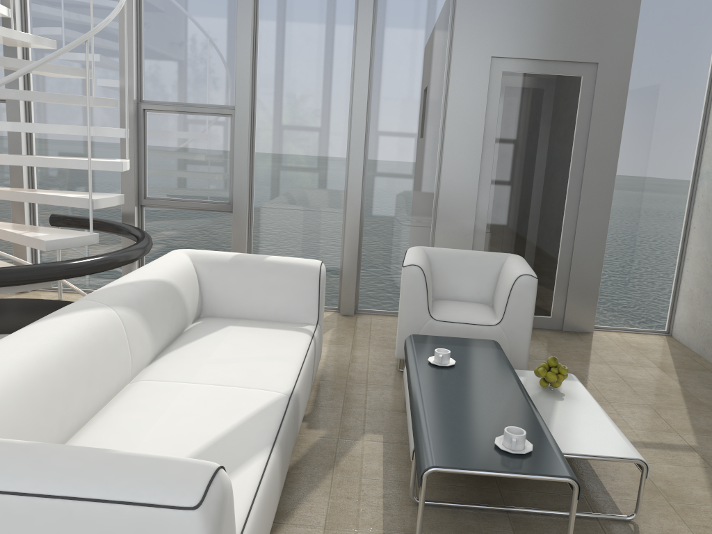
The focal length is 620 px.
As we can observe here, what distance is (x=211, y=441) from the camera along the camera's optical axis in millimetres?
2092

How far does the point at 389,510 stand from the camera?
2.43 metres

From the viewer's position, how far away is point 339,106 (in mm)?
4882

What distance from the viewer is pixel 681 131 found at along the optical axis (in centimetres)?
480

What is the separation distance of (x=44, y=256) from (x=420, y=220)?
319cm

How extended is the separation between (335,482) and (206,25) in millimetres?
3717

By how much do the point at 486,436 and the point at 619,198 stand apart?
3343 millimetres

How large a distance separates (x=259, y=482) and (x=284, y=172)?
3.42 meters

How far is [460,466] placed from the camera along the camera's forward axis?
6.66 feet

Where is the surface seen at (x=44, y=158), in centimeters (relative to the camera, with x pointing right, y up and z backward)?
(-190, 66, -377)

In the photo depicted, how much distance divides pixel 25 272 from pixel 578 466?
2.83 metres

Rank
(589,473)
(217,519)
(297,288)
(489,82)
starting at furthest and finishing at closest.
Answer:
(489,82) → (297,288) → (589,473) → (217,519)

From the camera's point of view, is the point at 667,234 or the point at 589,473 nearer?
the point at 589,473

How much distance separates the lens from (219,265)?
358 centimetres

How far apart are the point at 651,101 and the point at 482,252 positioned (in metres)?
1.89

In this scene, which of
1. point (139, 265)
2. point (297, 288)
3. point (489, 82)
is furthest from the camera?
point (139, 265)

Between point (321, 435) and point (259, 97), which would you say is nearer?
point (321, 435)

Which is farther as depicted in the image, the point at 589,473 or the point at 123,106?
the point at 123,106

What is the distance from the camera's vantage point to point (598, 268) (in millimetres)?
4930

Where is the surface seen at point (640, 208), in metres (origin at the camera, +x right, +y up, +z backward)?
(2.28, 0.47, -4.94)

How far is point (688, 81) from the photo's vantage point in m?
4.73

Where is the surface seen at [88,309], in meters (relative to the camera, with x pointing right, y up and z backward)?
(-1.05, -0.16, -2.42)

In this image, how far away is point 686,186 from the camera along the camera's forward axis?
192 inches
